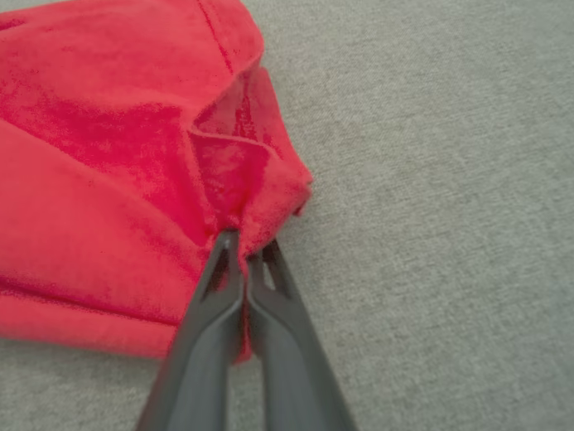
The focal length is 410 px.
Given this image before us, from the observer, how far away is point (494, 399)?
0.366ft

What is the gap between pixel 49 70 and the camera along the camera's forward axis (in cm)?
15.1

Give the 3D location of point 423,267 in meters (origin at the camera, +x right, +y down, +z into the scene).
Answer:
(0.040, 0.015, 0.129)

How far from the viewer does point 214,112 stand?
0.138 m

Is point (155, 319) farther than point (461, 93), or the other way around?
point (461, 93)

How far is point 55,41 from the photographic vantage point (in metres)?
0.155

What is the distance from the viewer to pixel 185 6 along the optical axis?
0.175 metres

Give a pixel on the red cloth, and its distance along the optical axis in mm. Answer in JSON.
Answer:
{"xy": [166, 125], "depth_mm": 137}

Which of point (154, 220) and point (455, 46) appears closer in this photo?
point (154, 220)

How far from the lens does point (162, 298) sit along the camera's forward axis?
112mm

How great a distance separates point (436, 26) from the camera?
0.651 ft

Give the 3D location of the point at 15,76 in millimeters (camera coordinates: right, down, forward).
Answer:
(-109, -56, 150)

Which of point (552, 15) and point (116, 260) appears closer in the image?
point (116, 260)

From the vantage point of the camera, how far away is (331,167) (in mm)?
147

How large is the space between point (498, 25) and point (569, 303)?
0.137 metres

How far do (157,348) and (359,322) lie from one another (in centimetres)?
5.6

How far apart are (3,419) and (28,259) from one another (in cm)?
4.4

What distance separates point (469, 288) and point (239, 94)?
9.6cm
